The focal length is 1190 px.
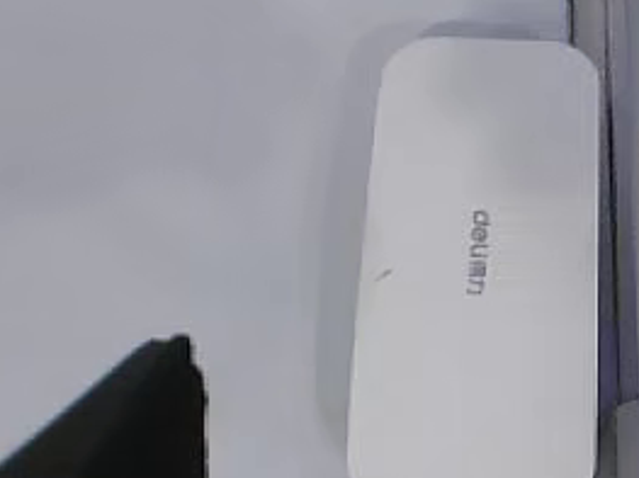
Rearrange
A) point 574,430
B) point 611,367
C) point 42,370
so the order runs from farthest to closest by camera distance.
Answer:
point 42,370
point 611,367
point 574,430

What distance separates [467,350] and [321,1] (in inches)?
5.34

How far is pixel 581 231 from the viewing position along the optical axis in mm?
303

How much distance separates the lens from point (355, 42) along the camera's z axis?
37.2 cm

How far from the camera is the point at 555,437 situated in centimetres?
29.1

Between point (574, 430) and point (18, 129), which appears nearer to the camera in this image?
point (574, 430)

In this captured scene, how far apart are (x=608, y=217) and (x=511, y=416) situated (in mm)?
76

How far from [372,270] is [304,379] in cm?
4.6

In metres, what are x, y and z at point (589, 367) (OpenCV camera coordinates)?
(0.067, 0.032, 0.294)

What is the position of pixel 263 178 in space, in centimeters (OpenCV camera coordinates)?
(-1.6, -1.8, 36.2)

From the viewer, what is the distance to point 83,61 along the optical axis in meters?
0.39

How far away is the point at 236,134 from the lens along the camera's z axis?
1.208 feet

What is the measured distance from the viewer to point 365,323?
12.06 inches

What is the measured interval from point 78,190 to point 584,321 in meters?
0.16

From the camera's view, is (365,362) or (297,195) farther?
(297,195)

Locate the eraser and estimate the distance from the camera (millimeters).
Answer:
[472, 280], 304 millimeters

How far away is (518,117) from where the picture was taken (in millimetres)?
318

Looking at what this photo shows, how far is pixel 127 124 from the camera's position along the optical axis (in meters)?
0.38
